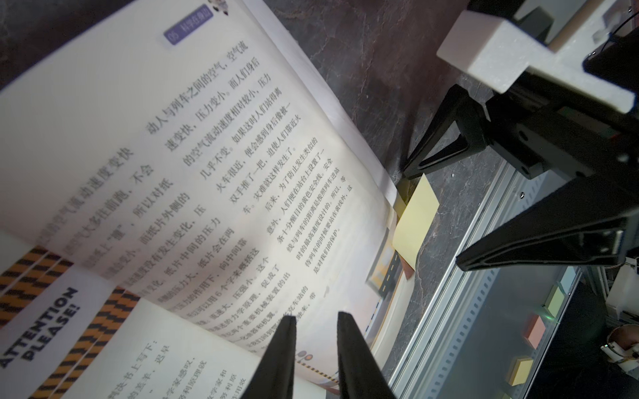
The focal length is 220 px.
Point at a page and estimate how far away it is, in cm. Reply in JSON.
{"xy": [173, 156], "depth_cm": 9.6}
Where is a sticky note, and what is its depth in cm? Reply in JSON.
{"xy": [414, 217], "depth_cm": 21.8}
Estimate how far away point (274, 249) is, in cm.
12.7
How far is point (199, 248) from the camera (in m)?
0.107
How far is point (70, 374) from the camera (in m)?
0.105
